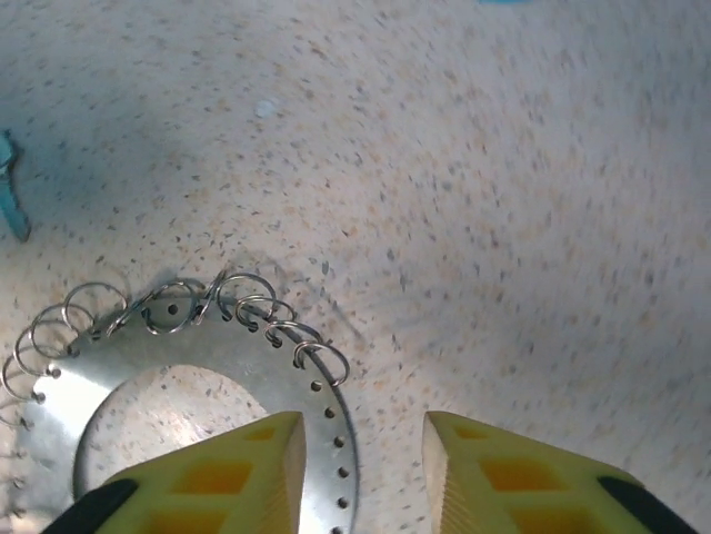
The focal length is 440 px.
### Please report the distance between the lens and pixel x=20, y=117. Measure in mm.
191 mm

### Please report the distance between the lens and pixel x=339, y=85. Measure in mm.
180 mm

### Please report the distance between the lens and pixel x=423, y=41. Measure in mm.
178 mm

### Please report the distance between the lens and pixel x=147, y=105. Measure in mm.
186 mm

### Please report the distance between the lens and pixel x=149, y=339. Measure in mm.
175 mm

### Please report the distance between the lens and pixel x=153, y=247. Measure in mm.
181 mm

